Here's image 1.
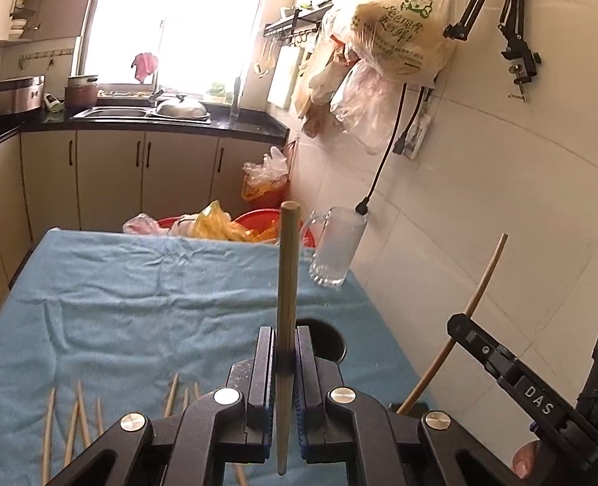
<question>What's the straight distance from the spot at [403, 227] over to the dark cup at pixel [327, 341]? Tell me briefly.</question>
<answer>Best guess: 433 millimetres.</answer>
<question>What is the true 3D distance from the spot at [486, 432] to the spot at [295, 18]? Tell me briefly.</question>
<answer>I'd say 1612 millimetres.</answer>
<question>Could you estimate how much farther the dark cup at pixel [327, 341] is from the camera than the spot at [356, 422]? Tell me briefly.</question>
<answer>Depth difference is 317 millimetres.</answer>
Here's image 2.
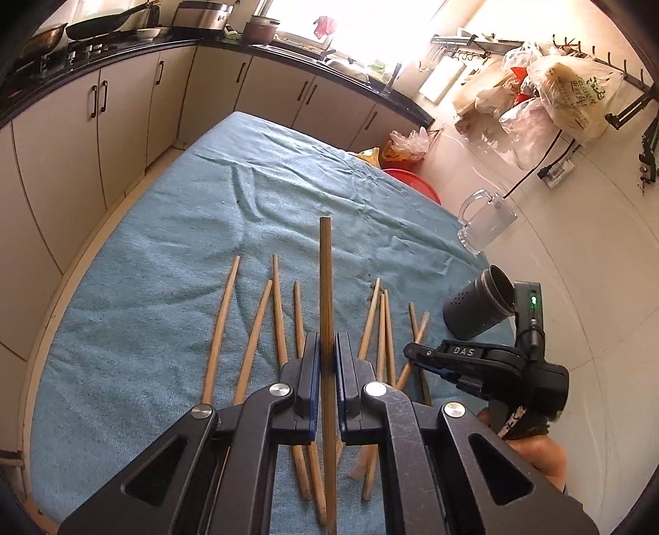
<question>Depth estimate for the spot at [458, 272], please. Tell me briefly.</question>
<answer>Close to 454 millimetres.</answer>
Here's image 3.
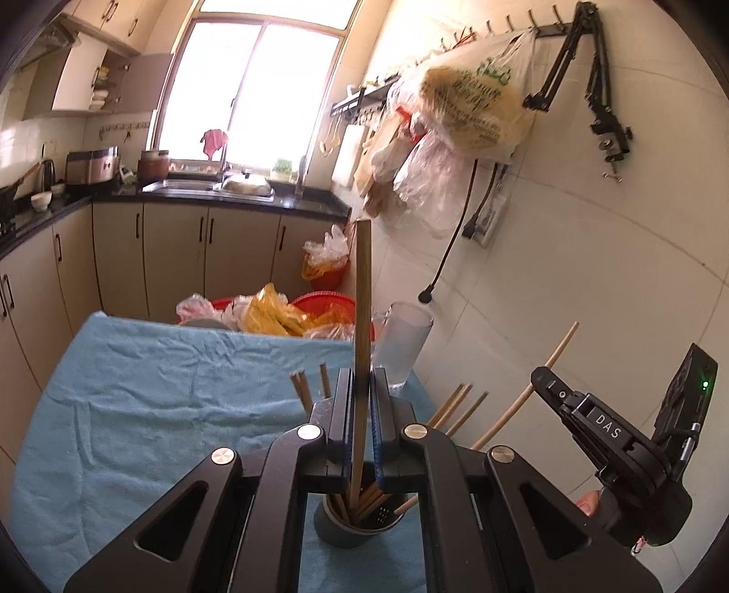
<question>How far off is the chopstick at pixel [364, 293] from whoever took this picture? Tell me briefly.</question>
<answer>The chopstick at pixel [364, 293] sits about 112 millimetres away.</answer>
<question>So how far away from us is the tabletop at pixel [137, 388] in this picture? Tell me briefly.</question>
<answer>314 millimetres.</answer>
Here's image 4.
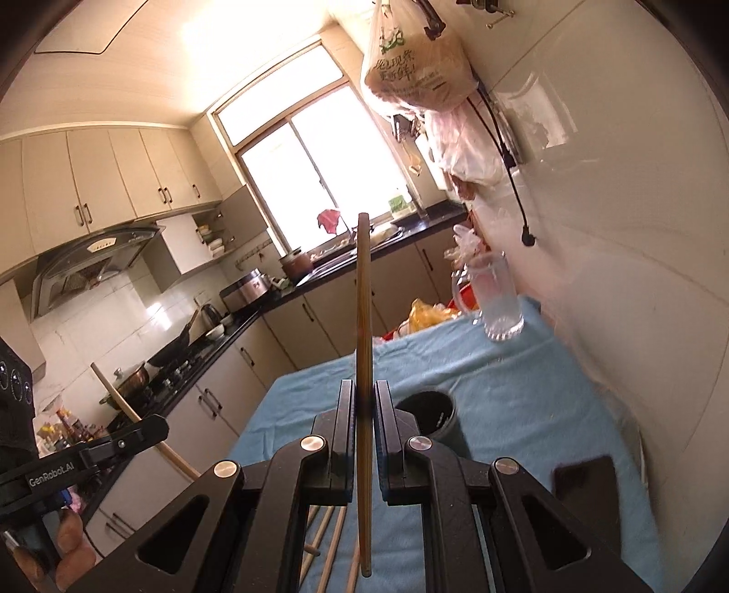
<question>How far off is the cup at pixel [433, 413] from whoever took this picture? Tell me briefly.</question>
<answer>About 316 millimetres from the camera.</answer>
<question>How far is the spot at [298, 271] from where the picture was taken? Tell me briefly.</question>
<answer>Around 2024 millimetres.</answer>
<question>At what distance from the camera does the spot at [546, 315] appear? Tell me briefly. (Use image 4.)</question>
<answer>That's 721 millimetres.</answer>
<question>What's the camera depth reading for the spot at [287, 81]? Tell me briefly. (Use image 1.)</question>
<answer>Looks like 1484 millimetres.</answer>
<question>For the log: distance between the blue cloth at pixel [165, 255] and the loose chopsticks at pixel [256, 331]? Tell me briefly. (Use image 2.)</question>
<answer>approx 117 millimetres</answer>
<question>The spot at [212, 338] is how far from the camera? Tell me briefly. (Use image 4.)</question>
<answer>Its depth is about 1605 millimetres.</answer>
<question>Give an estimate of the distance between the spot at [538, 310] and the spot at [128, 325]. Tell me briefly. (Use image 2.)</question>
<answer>Around 343 millimetres, point to point.</answer>
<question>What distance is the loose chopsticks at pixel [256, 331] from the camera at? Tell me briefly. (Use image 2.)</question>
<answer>213 millimetres from the camera.</answer>
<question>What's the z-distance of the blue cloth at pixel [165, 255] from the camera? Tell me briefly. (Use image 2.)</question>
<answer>About 210 millimetres from the camera.</answer>
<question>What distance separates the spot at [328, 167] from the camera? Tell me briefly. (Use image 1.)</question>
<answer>Approximately 1086 millimetres.</answer>
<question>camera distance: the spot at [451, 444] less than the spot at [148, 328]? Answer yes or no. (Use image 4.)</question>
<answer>yes</answer>
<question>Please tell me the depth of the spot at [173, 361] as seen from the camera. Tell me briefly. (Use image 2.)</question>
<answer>It's 165 millimetres away.</answer>
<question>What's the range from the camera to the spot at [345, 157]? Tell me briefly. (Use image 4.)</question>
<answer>Somewhere near 1881 millimetres.</answer>
